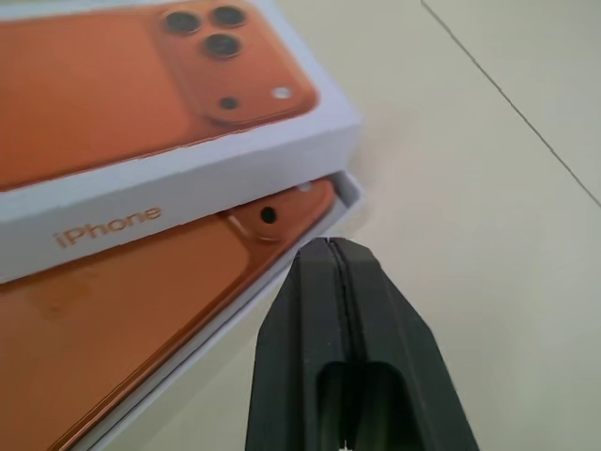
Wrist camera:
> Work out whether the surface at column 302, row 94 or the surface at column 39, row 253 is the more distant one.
the surface at column 302, row 94
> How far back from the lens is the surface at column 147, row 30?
0.138 m
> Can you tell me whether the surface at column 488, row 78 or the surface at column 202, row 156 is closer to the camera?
the surface at column 202, row 156
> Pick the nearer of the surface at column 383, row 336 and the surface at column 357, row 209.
the surface at column 383, row 336
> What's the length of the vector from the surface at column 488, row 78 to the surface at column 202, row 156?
0.216 m
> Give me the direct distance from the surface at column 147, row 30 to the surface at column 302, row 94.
0.063 m
